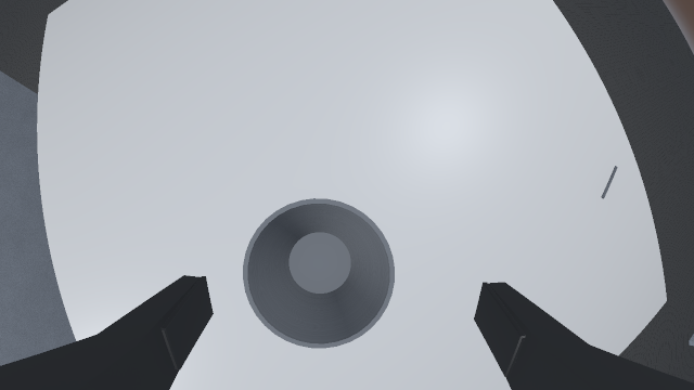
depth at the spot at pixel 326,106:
0.319 metres
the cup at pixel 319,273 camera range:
0.290 metres
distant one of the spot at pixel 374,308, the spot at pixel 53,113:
the spot at pixel 53,113
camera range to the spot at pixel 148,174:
0.294 metres
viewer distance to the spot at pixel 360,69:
0.329 metres
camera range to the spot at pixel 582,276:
0.315 metres
